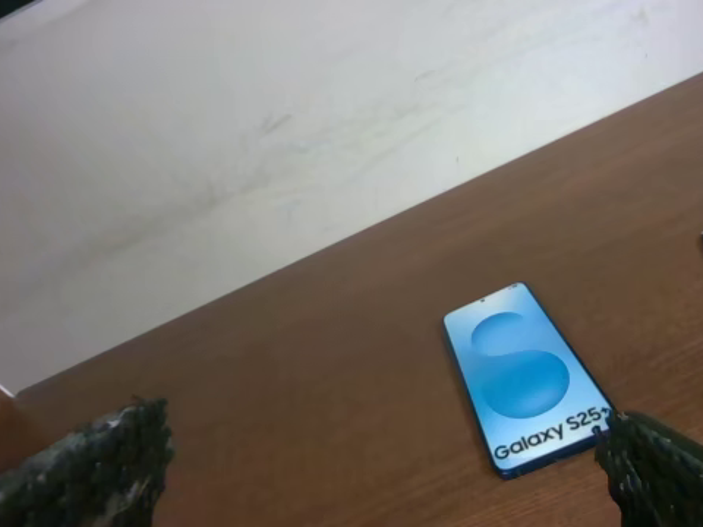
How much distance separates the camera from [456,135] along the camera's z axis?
0.59 m

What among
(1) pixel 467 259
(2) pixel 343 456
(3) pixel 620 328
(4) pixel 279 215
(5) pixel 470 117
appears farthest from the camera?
(4) pixel 279 215

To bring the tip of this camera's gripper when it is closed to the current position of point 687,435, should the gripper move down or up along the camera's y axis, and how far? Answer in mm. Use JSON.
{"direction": "down", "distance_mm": 56}

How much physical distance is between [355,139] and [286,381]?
12.03 inches

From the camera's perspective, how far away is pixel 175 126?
1.880ft

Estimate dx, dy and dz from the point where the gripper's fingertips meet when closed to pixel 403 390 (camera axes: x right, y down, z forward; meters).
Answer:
(0.032, 0.062, 0.263)

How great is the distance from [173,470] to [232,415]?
0.203 ft

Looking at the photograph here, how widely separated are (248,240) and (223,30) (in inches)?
9.85

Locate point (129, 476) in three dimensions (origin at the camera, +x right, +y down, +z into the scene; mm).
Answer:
(-40, 39, 90)

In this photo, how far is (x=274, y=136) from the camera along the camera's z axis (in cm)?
58.2

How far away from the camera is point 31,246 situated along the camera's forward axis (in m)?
0.63

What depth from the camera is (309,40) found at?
53.8 centimetres

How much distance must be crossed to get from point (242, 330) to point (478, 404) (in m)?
0.33

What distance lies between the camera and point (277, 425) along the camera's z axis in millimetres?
394

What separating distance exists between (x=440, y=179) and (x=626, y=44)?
11.00 inches

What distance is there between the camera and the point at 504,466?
0.864ft

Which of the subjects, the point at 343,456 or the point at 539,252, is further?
the point at 539,252

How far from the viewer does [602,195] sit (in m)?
0.45

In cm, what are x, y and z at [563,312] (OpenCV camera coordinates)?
(15.9, 3.7, 34.3)

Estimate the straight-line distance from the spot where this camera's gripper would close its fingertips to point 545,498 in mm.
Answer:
196

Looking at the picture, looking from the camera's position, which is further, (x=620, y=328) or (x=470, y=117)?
(x=470, y=117)

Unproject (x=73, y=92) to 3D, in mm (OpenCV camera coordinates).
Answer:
(-306, -189, 553)

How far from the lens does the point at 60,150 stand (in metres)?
0.58

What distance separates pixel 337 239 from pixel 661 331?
42.6 centimetres

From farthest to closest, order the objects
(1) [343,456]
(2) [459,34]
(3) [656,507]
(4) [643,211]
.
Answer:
1. (2) [459,34]
2. (4) [643,211]
3. (1) [343,456]
4. (3) [656,507]

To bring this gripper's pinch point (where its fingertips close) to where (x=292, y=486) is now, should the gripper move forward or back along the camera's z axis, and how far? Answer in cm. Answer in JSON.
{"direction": "forward", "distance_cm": 23.8}
